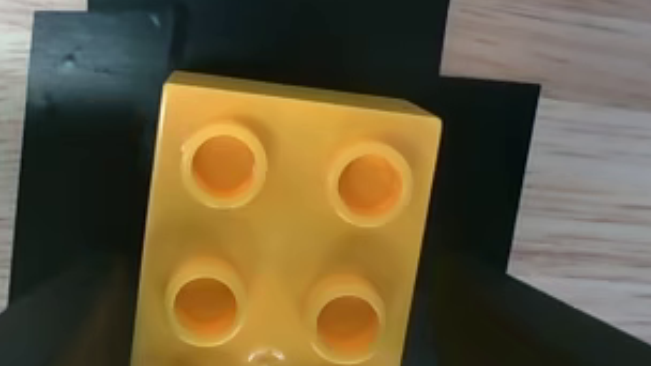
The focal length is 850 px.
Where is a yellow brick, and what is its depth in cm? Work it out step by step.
Position in the image: (285, 232)
Edge pixels: (135, 329), (398, 363)
Span in the image = sqrt((398 - 135)^2 + (363 - 329)^2) = 265 px
Physical span ≈ 3.3 cm
Depth = focal length * physical span / span in the image = 850 * 3.3 / 265 = 10.6 cm
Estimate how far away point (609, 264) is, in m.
0.123
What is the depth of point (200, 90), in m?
0.099
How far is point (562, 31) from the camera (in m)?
0.118
